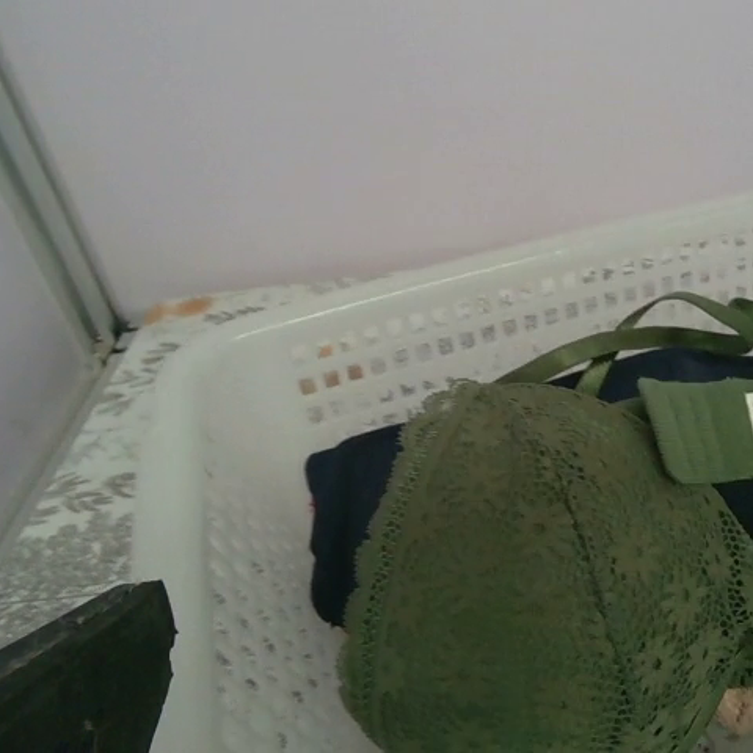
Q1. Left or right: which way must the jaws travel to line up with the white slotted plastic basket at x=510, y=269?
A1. right

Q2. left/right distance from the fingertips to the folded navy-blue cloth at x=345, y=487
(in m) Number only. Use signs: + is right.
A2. -0.054

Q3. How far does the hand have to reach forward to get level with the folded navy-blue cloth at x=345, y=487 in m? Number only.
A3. 0.152

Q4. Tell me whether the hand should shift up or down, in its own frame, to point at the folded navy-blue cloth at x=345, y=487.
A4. down

